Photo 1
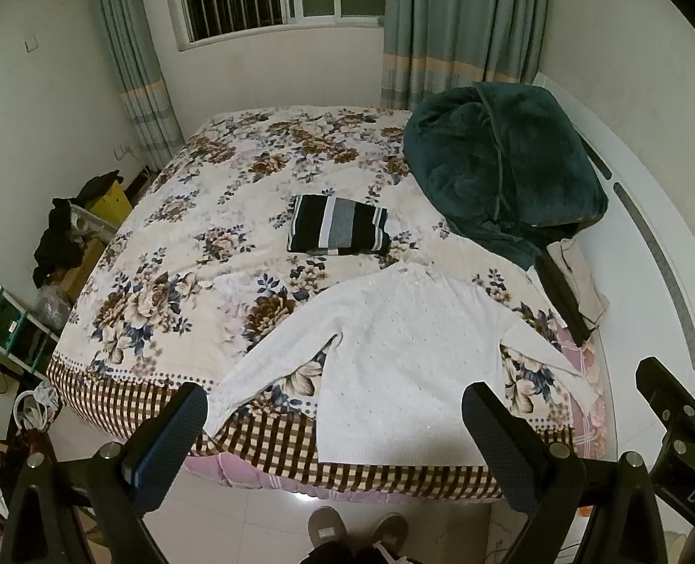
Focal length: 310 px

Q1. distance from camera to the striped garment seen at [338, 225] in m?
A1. roughly 0.928m

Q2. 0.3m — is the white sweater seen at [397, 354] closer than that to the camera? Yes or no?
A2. no

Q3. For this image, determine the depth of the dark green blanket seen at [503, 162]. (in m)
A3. roughly 0.940m

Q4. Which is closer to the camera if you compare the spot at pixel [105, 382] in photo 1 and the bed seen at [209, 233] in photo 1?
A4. the spot at pixel [105, 382] in photo 1

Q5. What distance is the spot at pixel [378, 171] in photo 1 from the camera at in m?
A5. roughly 1.154m

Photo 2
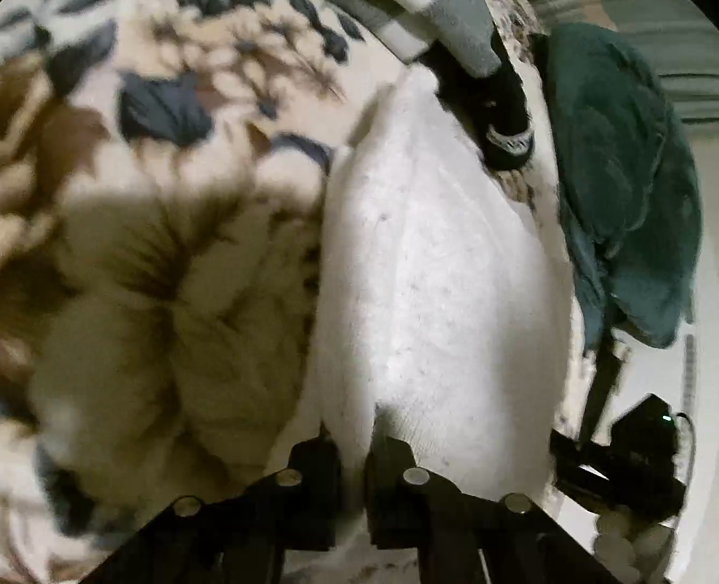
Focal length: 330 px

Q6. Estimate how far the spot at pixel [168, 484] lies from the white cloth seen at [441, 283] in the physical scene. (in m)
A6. roughly 0.155m

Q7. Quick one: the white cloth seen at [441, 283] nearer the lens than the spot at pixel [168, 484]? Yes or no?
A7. no

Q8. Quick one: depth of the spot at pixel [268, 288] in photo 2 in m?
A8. roughly 0.129m

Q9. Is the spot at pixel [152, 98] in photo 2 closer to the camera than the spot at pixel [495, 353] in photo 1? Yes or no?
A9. yes

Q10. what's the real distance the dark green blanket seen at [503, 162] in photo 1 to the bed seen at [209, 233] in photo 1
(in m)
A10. roughly 1.039m

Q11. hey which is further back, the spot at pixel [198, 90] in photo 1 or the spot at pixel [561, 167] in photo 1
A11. the spot at pixel [198, 90] in photo 1

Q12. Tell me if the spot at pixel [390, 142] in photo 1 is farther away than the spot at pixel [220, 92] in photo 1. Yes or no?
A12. no

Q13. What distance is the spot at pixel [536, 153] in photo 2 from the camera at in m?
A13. roughly 0.375m

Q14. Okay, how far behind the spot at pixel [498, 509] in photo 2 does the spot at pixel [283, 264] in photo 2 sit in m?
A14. roughly 0.072m

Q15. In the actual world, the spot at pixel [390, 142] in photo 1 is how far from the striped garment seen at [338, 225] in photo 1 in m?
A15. roughly 0.605m

